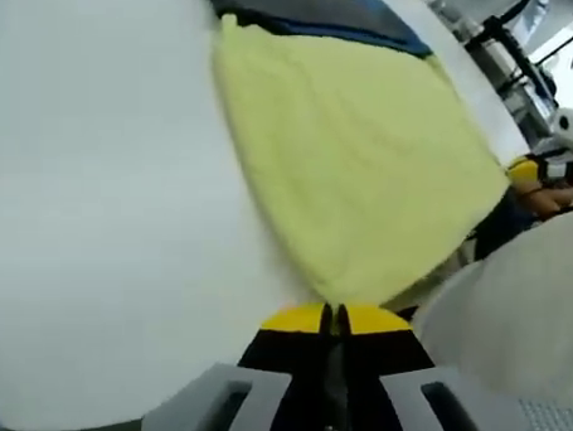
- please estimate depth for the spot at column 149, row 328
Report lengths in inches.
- about 4.1 in
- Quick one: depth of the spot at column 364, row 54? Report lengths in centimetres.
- about 24.5 cm
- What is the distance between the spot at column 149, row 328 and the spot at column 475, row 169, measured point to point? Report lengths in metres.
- about 0.339 m
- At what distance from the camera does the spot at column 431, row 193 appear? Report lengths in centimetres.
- about 20.2 cm
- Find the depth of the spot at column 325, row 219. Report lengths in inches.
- about 6.1 in
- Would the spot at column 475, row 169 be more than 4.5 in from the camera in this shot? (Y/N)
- Y
